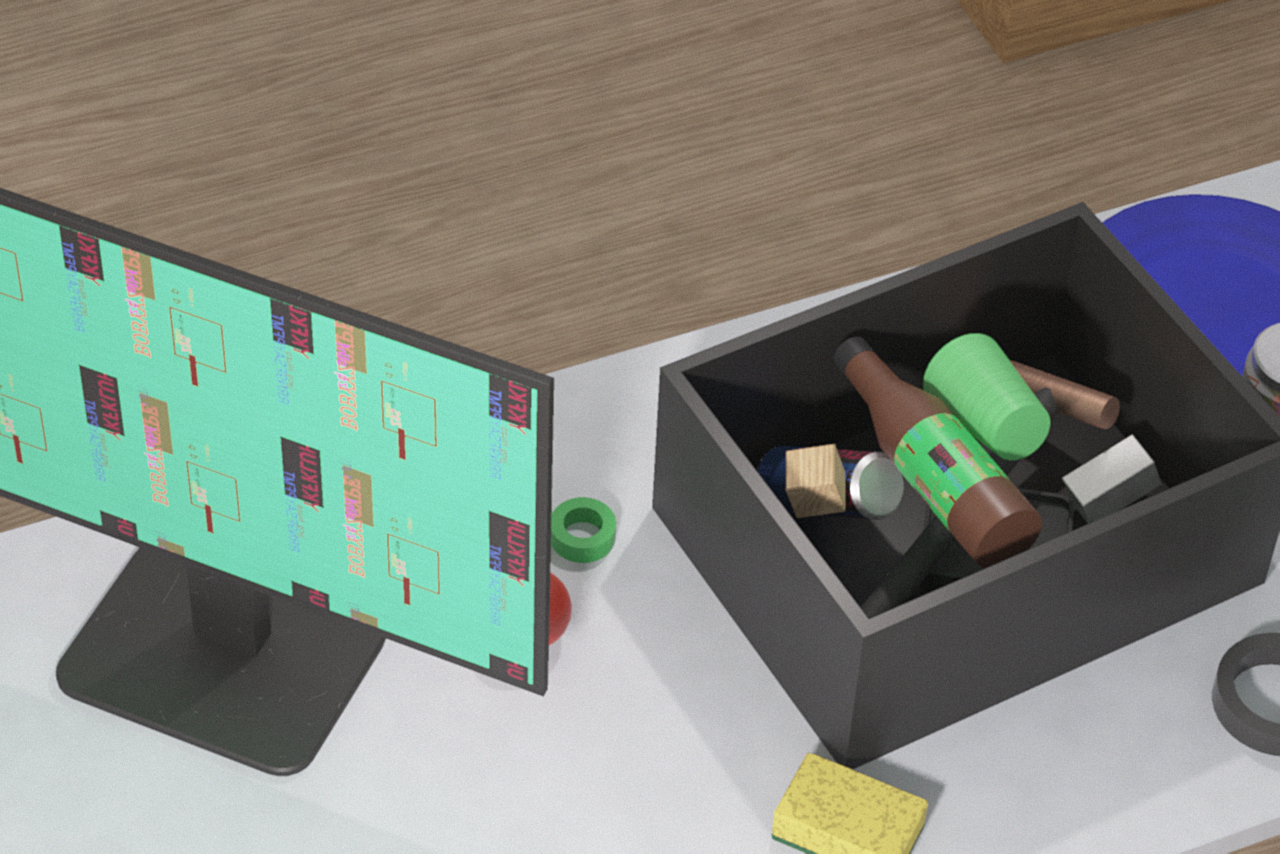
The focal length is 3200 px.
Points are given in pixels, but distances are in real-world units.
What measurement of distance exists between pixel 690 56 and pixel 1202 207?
4.538 ft

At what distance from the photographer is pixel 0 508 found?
3592mm

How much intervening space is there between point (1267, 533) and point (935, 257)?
141.3 cm

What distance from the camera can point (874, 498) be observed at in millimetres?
2500

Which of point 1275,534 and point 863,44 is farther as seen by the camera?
point 863,44

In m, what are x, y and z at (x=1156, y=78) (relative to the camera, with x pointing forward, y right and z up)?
(4.134, 0.667, 0.450)

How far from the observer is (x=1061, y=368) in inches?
107.53

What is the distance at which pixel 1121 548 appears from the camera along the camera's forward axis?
2.424 metres

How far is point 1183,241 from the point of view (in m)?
2.833

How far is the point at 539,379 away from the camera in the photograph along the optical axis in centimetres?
209.9

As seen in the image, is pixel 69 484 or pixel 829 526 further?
pixel 829 526

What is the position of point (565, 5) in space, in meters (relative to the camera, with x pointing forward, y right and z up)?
(4.190, -0.098, 0.552)

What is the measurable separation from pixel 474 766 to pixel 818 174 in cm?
169.3

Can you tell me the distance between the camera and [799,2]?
4.209m

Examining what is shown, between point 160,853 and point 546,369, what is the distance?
145.5cm

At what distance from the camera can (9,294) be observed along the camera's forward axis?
227.0 centimetres
